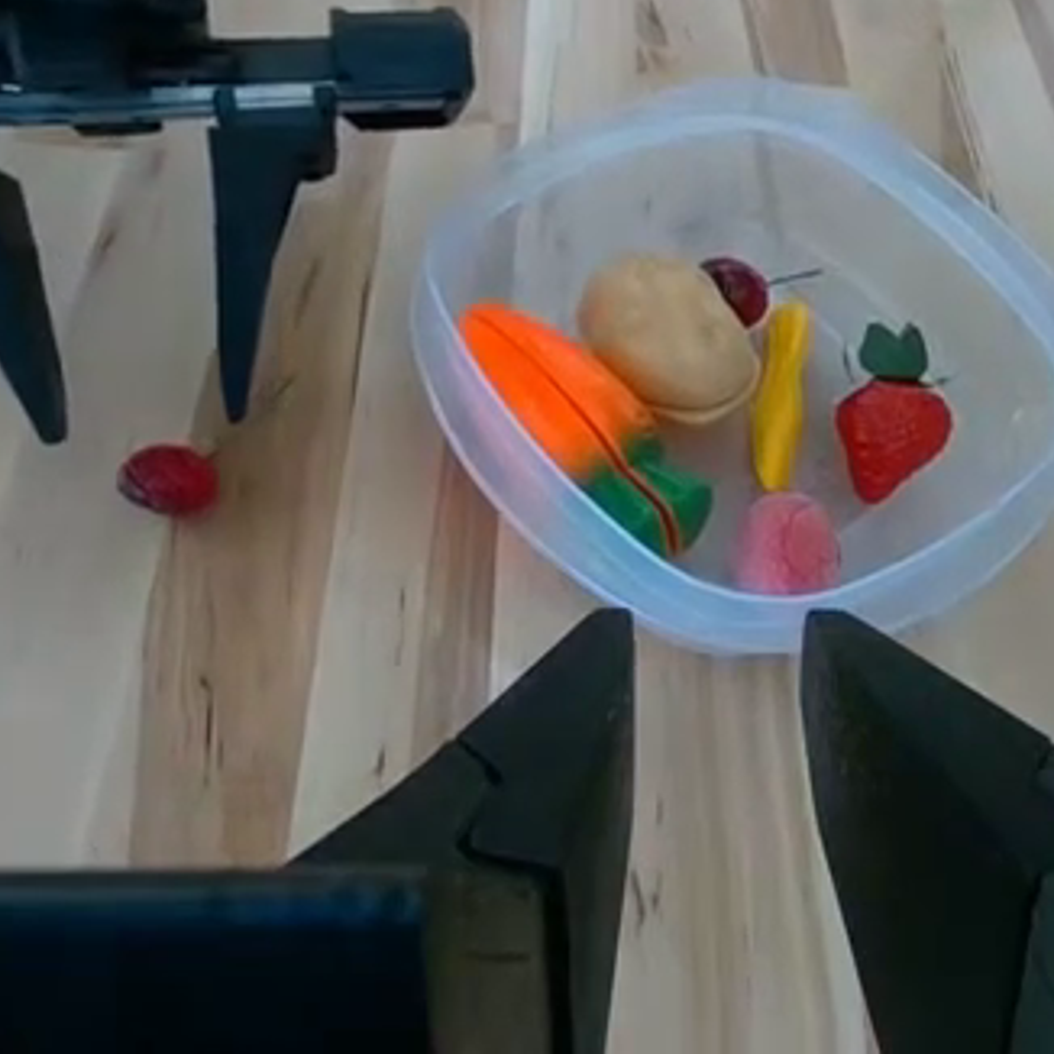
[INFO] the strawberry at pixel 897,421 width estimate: 29 mm
